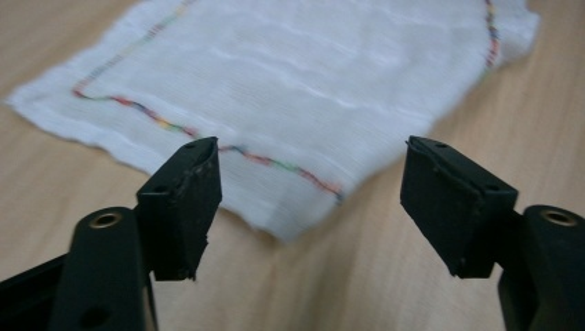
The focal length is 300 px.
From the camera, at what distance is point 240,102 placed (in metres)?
0.184

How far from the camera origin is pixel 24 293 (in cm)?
6.1

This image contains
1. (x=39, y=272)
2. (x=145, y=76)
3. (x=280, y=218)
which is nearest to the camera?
(x=39, y=272)

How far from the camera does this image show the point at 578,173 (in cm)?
15.6

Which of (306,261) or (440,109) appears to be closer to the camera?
(306,261)

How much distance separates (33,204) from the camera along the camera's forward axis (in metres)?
0.155

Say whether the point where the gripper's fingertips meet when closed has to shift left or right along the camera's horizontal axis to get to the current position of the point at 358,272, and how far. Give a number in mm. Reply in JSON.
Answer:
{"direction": "right", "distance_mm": 20}

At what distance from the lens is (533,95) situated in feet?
0.595

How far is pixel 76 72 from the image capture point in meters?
0.201

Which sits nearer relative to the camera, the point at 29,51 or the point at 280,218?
the point at 280,218

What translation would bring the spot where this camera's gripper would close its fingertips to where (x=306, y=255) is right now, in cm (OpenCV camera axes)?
(-0.3, 4.0, 2.8)

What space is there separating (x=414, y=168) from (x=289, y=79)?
119mm

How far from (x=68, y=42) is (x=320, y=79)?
0.613 ft

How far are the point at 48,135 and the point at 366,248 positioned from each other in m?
0.191

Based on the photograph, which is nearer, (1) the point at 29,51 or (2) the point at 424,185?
(2) the point at 424,185

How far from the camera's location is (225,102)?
0.605 ft

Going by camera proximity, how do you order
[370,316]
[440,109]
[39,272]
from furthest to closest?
[440,109] > [370,316] > [39,272]

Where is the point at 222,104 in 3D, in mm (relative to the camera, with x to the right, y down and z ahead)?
(-43, -38, 184)

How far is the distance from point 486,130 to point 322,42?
11.8cm

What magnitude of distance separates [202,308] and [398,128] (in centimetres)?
13.6

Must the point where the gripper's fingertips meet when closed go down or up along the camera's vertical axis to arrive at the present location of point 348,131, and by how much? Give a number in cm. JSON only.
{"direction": "up", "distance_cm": 2.1}

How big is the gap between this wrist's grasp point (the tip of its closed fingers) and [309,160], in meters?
0.052

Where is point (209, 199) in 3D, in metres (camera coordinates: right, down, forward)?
(-0.026, 0.010, 0.092)

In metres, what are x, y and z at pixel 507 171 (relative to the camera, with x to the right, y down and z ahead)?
(0.113, 0.003, 0.157)

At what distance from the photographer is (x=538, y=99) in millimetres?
180

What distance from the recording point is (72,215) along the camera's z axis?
15.2 cm

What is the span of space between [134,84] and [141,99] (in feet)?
0.049
